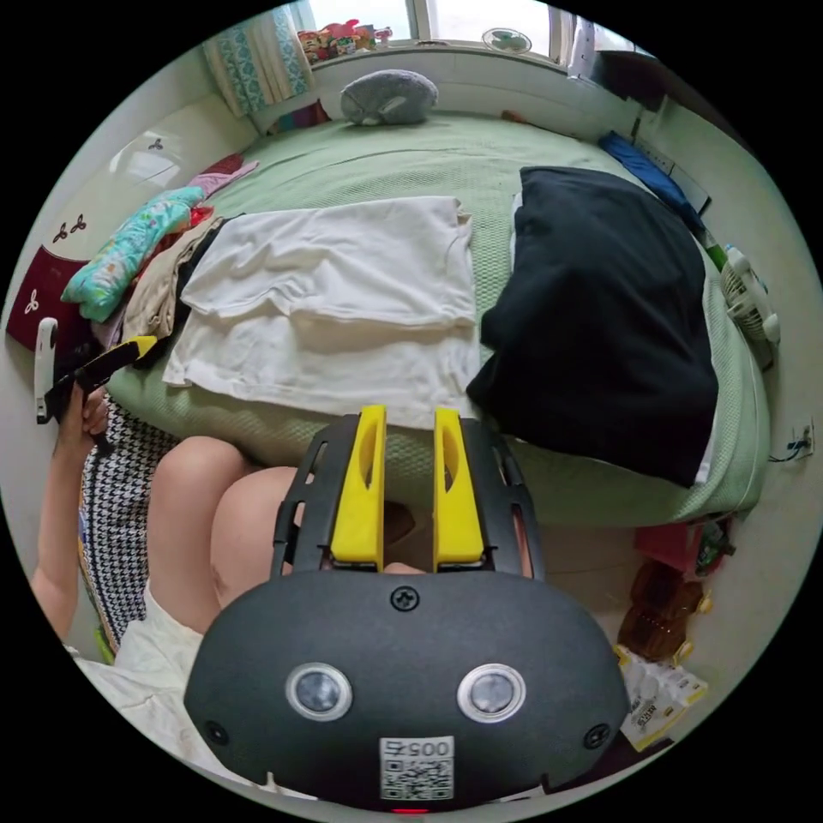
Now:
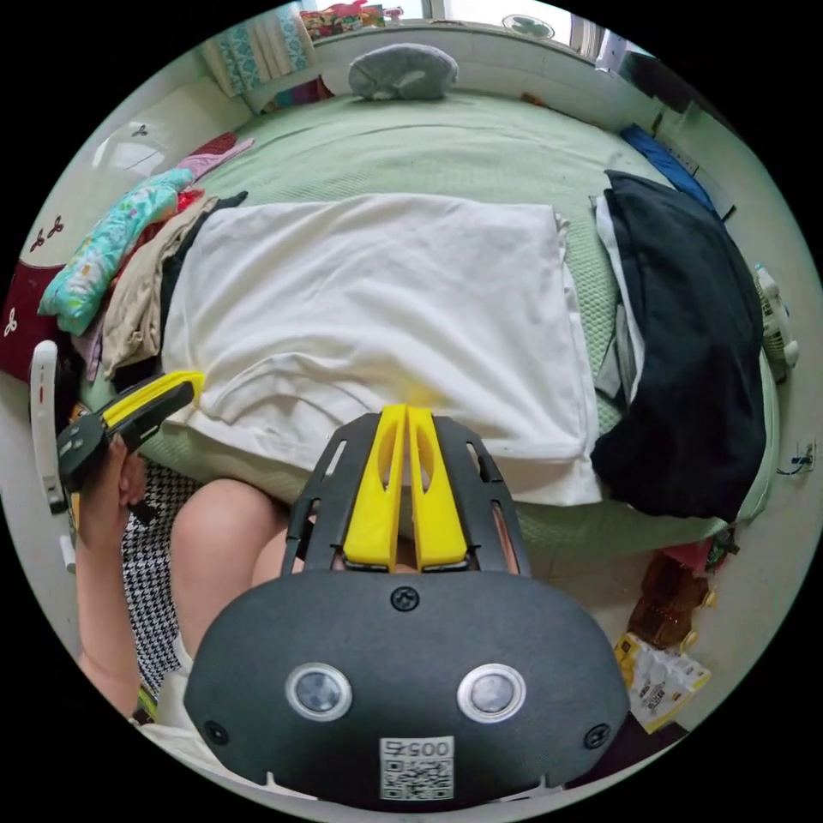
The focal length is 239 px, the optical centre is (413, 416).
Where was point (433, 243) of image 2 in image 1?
[364, 250]
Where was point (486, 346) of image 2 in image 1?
[386, 315]
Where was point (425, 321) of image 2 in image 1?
[348, 303]
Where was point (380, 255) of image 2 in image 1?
[328, 262]
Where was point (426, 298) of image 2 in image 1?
[352, 288]
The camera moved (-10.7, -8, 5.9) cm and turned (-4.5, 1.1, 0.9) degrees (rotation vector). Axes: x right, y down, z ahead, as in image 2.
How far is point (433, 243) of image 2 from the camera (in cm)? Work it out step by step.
Match in image 1: (364, 250)
Lens distortion: too large to triangulate
Depth by eye: about 22.9 cm
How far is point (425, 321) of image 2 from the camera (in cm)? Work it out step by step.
Match in image 1: (348, 303)
Lens distortion: too large to triangulate
Depth by eye: about 21.9 cm
